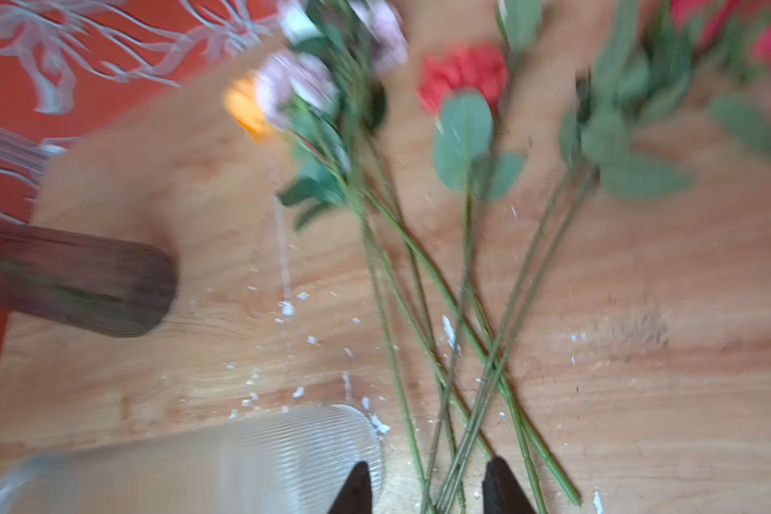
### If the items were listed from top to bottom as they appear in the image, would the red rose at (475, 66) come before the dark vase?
Yes.

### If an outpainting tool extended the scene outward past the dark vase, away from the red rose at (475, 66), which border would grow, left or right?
Left.

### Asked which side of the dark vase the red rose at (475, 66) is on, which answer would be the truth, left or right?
Right.

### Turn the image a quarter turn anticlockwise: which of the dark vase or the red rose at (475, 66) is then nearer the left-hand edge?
The red rose.

